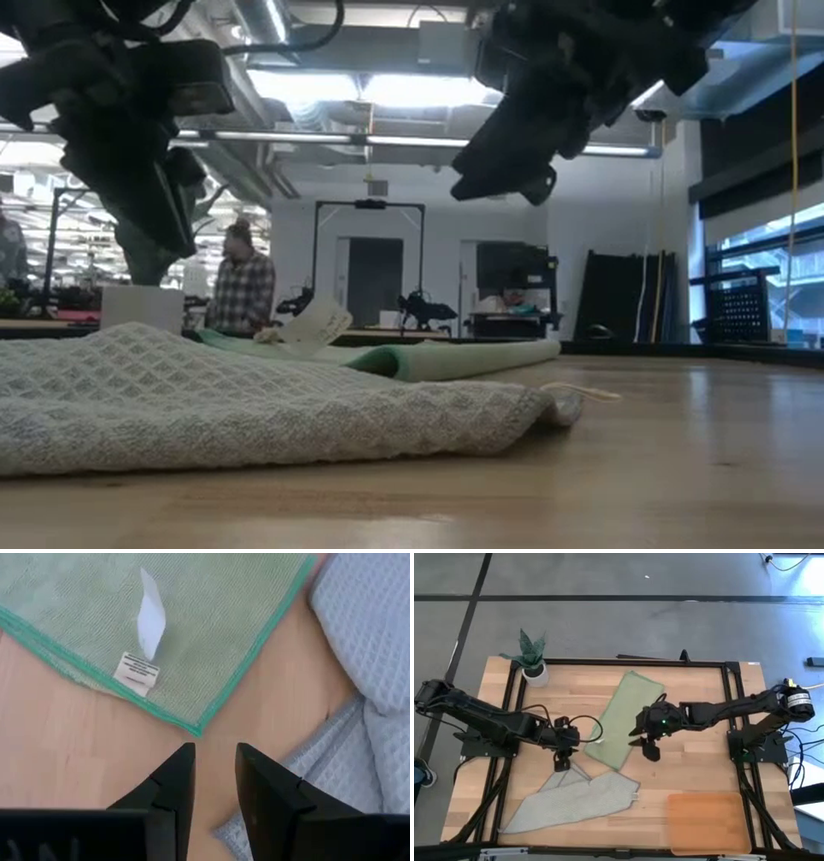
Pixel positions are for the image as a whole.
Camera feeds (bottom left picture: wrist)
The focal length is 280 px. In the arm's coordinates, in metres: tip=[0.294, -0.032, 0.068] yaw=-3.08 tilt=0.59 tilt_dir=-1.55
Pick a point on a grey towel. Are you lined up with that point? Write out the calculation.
Grey towel: at (401, 656)
Spot straight below the gripper: (203, 766)
Error right in the picture ≈ 0.127 m
Error up in the picture ≈ 0.068 m
Picture right, in the arm's axes = (cos(yaw), sin(yaw)) = (cos(-3.08), sin(-3.08)) = (-0.998, -0.062)
Picture up, in the arm's axes = (-sin(yaw), cos(yaw)) = (0.062, -0.998)
Move = error right * picture right + error up * picture up = 0.127 * (-0.998, -0.062) + 0.068 * (0.062, -0.998) = (-0.123, -0.076) m
New position = tip + move = (0.294, -0.032) + (-0.123, -0.076) = (0.171, -0.108) m
Length of the move = sqrt((-0.123)^2 + (-0.076)^2) = 0.145 m
Lined up (within 0.02 m)? 0.145 >= 0.02, so no
